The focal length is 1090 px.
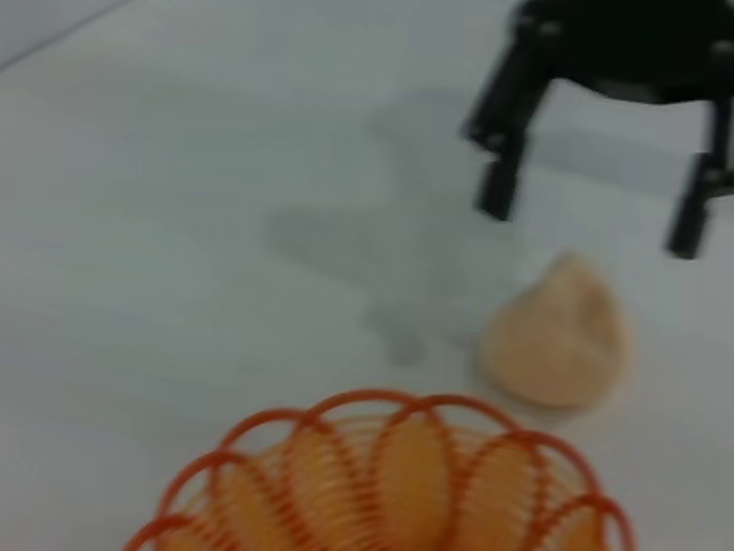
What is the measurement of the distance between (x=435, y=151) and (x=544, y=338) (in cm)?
21.6

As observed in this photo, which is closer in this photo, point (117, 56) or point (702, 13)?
point (702, 13)

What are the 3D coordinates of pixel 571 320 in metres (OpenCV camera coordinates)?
(0.078, 0.017, 0.429)

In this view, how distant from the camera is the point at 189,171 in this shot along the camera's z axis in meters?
0.57

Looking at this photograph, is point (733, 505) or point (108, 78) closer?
point (733, 505)

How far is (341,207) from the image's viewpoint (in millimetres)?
554

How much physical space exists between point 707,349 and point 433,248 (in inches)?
5.13

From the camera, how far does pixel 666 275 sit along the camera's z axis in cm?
53.5

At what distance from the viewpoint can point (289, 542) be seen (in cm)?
32.0

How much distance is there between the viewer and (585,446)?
1.380ft

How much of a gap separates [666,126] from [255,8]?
294 mm

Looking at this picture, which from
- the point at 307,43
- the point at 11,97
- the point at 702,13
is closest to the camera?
the point at 702,13

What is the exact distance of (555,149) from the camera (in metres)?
0.64

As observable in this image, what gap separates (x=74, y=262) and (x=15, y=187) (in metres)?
0.08

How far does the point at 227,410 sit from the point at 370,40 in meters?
0.41

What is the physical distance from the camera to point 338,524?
328 millimetres

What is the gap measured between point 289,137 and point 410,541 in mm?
328

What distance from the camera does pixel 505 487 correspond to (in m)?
0.34

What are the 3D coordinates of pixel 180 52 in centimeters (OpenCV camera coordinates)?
(-11.9, -14.3, 69.9)

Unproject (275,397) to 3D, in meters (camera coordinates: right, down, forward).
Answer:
(-0.035, 0.047, 0.421)

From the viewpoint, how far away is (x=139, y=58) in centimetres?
68.3

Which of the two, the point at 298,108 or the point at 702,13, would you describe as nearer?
the point at 702,13

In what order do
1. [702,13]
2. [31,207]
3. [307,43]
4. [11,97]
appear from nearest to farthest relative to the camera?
1. [702,13]
2. [31,207]
3. [11,97]
4. [307,43]
